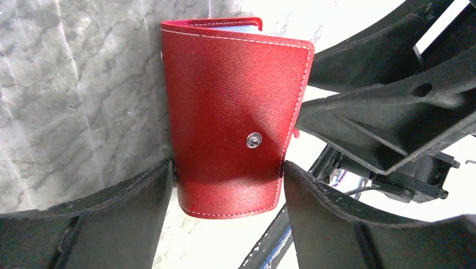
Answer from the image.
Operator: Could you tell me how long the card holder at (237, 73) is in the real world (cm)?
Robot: ~11.7 cm.
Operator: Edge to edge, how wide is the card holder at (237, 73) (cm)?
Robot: ~6.8 cm.
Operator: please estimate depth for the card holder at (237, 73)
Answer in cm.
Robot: ~11.2 cm.
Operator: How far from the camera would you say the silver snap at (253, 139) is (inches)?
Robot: ~5.1 in.
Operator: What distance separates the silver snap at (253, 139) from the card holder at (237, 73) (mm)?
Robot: ~36 mm.
